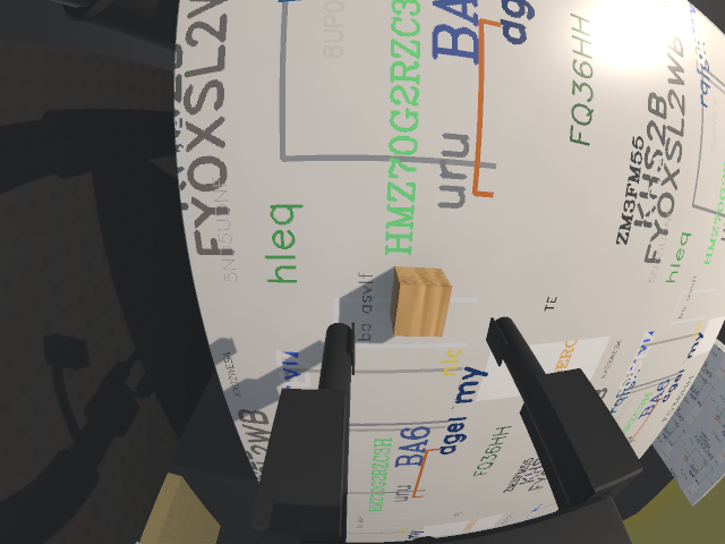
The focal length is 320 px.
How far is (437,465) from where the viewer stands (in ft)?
1.020

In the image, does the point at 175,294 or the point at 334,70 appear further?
the point at 175,294

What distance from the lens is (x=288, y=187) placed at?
191mm

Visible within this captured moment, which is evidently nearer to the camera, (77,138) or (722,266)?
(722,266)

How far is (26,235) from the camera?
270mm

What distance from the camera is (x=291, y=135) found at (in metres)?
0.178

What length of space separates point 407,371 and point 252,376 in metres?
0.131

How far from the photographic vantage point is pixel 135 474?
1.514ft

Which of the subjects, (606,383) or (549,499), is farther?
(549,499)

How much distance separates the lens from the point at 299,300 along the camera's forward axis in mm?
222

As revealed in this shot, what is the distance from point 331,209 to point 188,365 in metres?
0.805

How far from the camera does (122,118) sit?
45.8 cm

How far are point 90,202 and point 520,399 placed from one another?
2.267ft

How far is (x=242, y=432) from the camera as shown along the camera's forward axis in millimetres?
284

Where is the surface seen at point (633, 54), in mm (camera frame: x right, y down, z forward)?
(212, -170, 144)

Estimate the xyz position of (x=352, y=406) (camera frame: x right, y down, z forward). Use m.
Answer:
(-0.008, 0.118, 0.266)

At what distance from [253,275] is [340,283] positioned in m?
0.061
